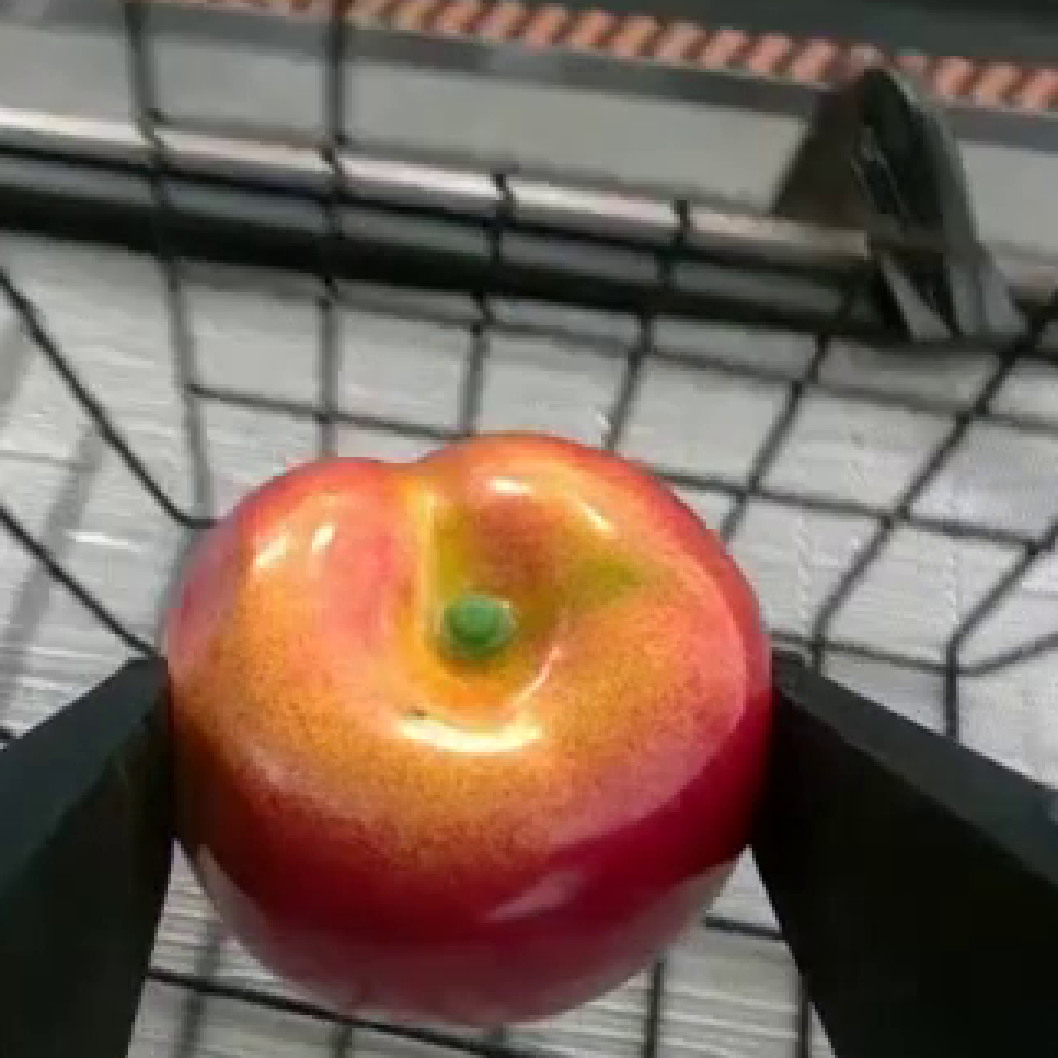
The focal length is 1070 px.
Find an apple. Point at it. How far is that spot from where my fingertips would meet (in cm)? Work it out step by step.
Where the fingertips would meet: at (488, 719), depth ≈ 10.9 cm
Apple: at (468, 652), depth ≈ 9.6 cm
Ahead = object depth − fingertip depth = 9.6 − 10.9 = -1.3 cm
Right of the fingertips ≈ -0.3 cm
Down from the fingertips ≈ -0.8 cm
Distance = √(ahead² + right² + down²) = √((-1.3)² + (-0.3)² + (-0.8)²) = 1.6 cm
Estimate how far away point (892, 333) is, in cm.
22.8
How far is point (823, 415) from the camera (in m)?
0.23
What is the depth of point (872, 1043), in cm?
8.5
